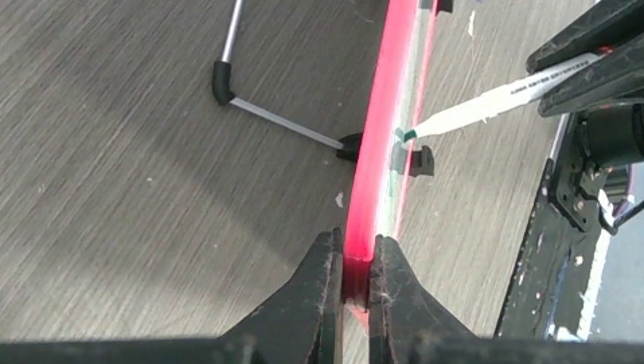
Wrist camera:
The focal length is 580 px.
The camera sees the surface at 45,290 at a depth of 28.4 cm.
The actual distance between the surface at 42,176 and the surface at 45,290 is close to 5.5 cm.
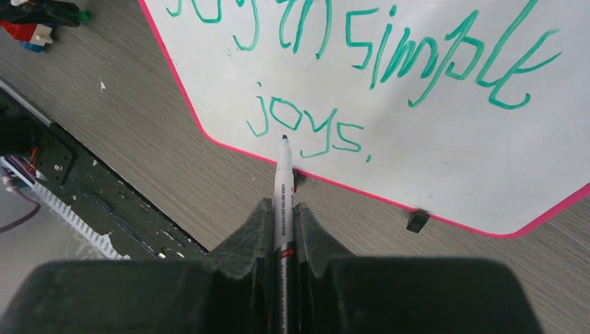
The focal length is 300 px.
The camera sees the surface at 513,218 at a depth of 25.8 cm.
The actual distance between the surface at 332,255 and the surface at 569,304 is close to 37.6 cm.
